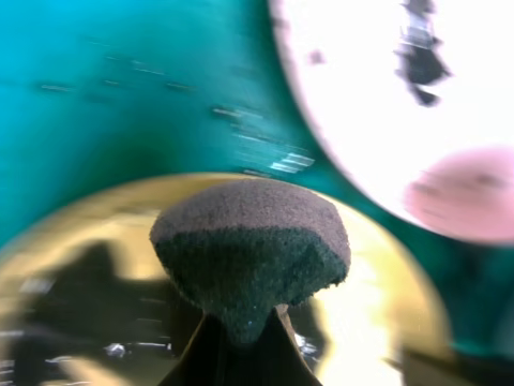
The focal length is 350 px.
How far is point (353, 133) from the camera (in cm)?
12.8
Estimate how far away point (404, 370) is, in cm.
14.9
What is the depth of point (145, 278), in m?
0.136
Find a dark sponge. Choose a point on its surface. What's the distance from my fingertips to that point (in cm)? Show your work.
Where the fingertips would meet: pixel (236, 316), depth ≈ 9.5 cm
Dark sponge: pixel (250, 241), depth ≈ 7.8 cm
Forward = object depth - fingertip depth = 7.8 - 9.5 = -1.7 cm
Right of the fingertips ≈ 0.3 cm
Down from the fingertips ≈ -2.3 cm
Distance = sqrt(forward^2 + right^2 + down^2) = sqrt((-1.7)^2 + 0.3^2 + (-2.3)^2) = 2.9 cm
